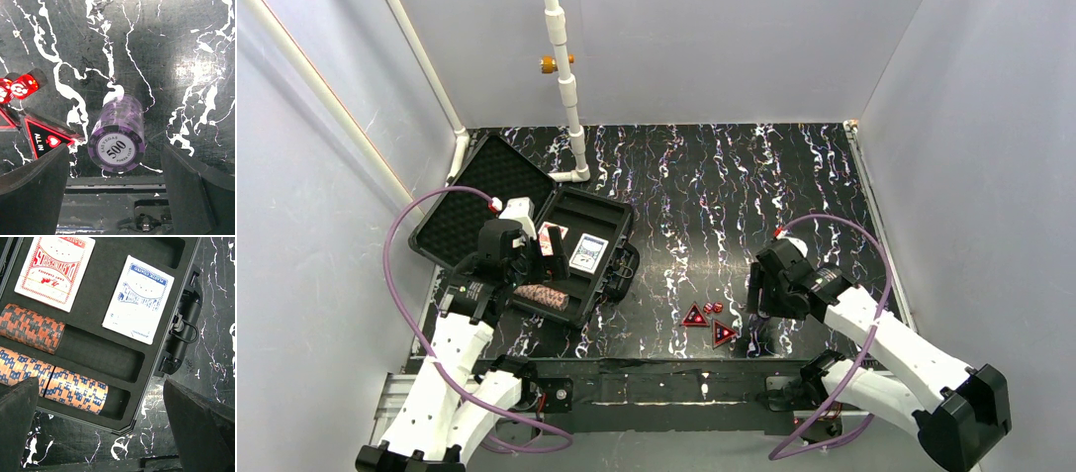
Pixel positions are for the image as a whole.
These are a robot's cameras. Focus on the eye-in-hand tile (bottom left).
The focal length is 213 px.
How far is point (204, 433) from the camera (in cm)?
8.8
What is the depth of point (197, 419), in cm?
9.5
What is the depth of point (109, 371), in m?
0.284
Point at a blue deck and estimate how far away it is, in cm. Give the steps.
Pixel: (138, 298)
Edges: (126, 335), (152, 267)
Size in pixels = √((152 - 126)² + (335 - 267)²) = 73 px
Physical size ≈ 9.0 cm
Distance from the camera = focal length · physical size / size in pixels = 213 · 9.0 / 73 = 26.3 cm
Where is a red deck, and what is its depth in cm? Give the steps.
Pixel: (54, 271)
Edges: (27, 255), (82, 276)
Size in pixels = √((82 - 27)² + (276 - 255)²) = 59 px
Physical size ≈ 6.5 cm
Distance from the camera = focal length · physical size / size in pixels = 213 · 6.5 / 59 = 23.5 cm
